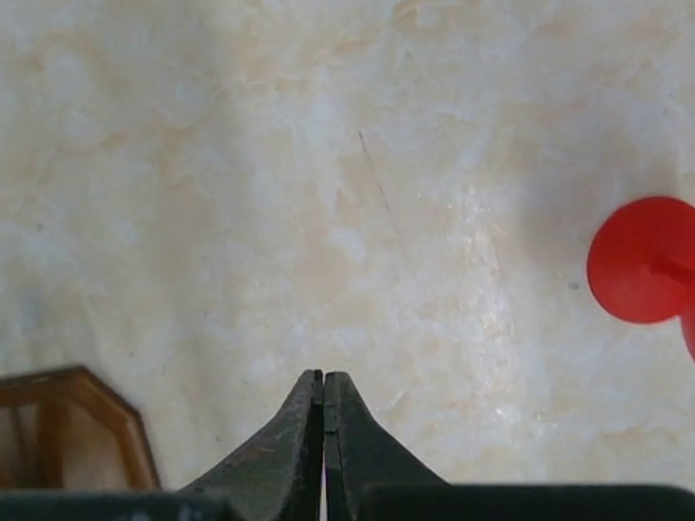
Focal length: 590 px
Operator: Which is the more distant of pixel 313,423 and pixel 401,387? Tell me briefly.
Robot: Seen from the camera, of pixel 313,423 and pixel 401,387 the further one is pixel 401,387.
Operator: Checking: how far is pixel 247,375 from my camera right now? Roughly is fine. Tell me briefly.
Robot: Looking through the camera, pixel 247,375 is about 0.35m away.
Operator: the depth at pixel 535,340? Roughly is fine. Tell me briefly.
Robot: From where the picture was taken, pixel 535,340 is about 0.35m away.
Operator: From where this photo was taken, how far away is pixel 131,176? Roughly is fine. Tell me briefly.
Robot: The distance from the camera to pixel 131,176 is 0.33m.
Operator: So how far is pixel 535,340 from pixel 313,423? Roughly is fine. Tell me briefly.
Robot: Between pixel 535,340 and pixel 313,423, the distance is 0.27m.
